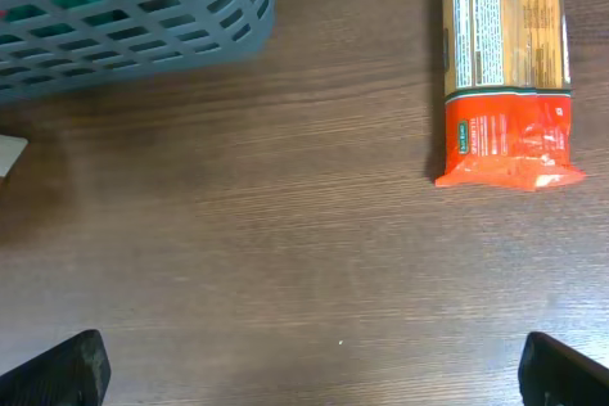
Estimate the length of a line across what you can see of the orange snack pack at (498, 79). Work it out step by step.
Actual size ≈ 8.6 cm
Endpoints: (446, 79), (569, 79)
Apparent size = 569 - 446 = 123 px
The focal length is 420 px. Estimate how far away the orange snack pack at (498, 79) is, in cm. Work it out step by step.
Depth = focal length · actual size / apparent size = 420 · 8.6 / 123 = 29.4 cm
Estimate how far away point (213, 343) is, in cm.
34.3
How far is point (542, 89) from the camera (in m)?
0.292
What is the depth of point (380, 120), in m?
0.338
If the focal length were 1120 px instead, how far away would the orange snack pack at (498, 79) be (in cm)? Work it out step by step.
Depth = focal length · actual size / apparent size = 1120 · 8.6 / 123 = 78.3 cm
